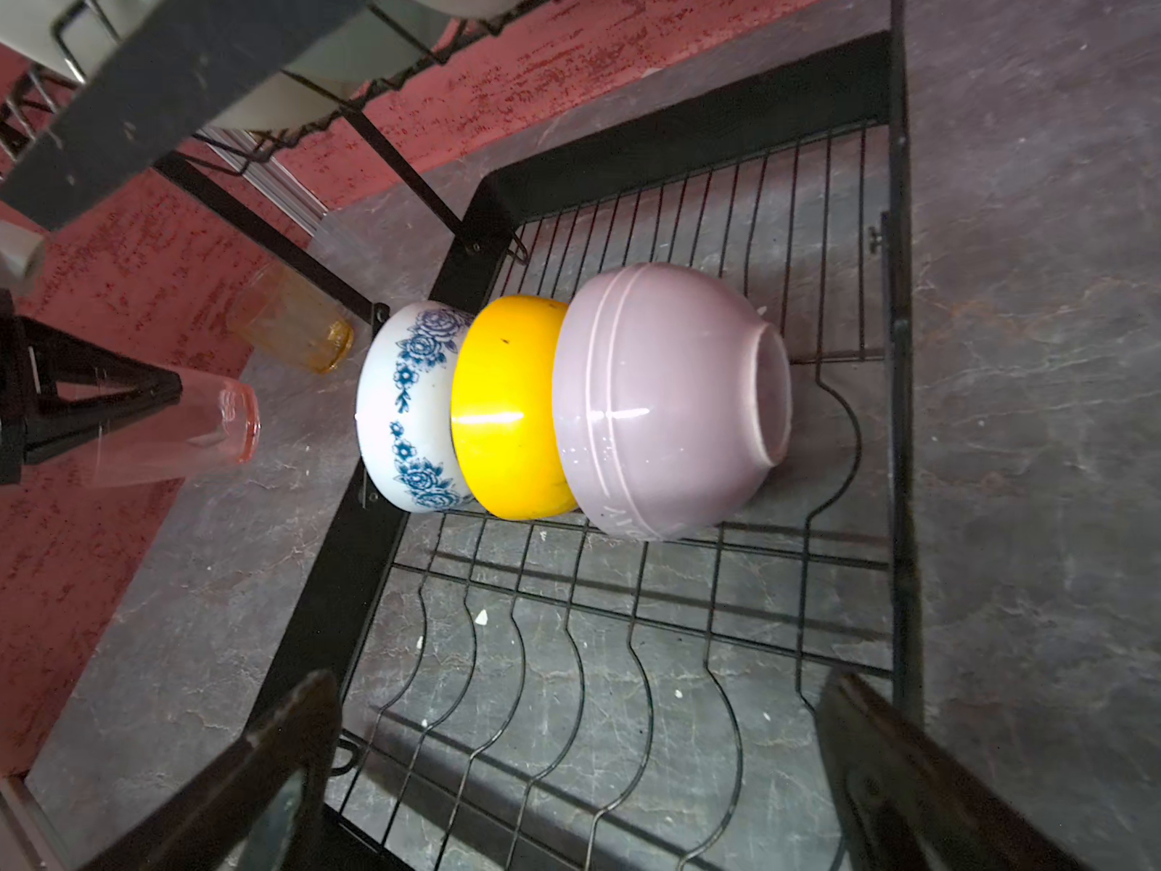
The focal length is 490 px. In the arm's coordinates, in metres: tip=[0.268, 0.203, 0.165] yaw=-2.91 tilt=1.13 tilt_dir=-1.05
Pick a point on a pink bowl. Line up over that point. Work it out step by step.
Pink bowl: at (667, 400)
Going straight down, the gripper lands at: (752, 734)
Offset right in the image ≈ 0.016 m, ignoring height (the point only appears left of the landing spot because of the viewpoint)
Offset up in the image ≈ 0.088 m
Image right, in the arm's axes = (cos(yaw), sin(yaw)) = (cos(-2.91), sin(-2.91)) = (-0.973, -0.230)
Image up, in the arm's axes = (-sin(yaw), cos(yaw)) = (0.230, -0.973)
Move = offset right × image right + offset up × image up = 0.016 × (-0.973, -0.230) + 0.088 × (0.230, -0.973) = (0.005, -0.089) m
New position = tip + move = (0.268, 0.203) + (0.005, -0.089) = (0.273, 0.114) m
Length of the move = √(0.005² + (-0.089)²) = 0.089 m
Lined up before the move (within 0.02 m)? 0.089 ≥ 0.02, so no
